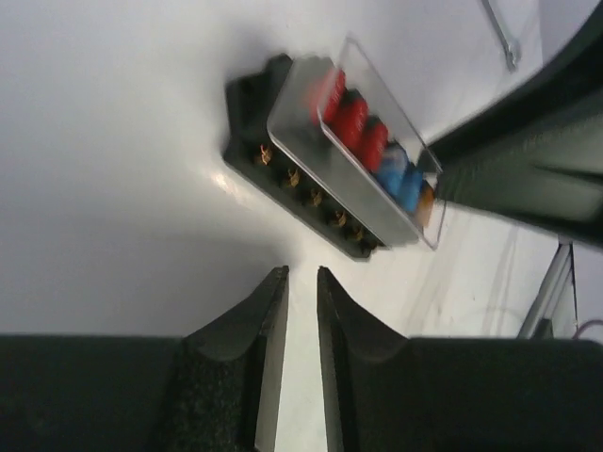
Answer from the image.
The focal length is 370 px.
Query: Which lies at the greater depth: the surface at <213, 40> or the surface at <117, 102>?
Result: The surface at <213, 40>
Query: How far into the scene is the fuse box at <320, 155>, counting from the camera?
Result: 12.6 centimeters
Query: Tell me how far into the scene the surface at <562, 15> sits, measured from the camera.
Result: 48.2 centimeters
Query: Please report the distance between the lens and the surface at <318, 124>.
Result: 11.5 centimeters
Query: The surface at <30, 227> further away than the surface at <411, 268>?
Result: No
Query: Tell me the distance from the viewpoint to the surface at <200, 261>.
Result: 12.7 centimeters
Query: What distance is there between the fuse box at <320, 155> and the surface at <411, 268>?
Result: 13.4 centimeters
